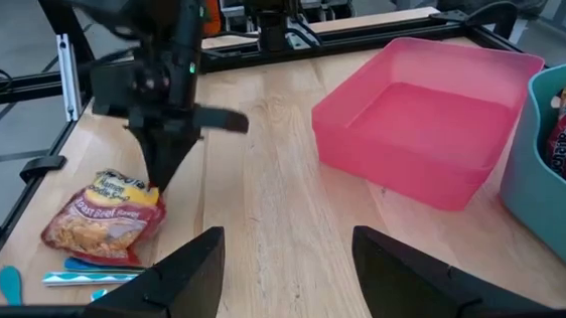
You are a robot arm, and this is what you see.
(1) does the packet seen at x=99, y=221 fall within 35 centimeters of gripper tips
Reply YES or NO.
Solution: YES.
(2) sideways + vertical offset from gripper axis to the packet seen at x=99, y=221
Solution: 17.0 centimeters to the left, 9.7 centimeters down.
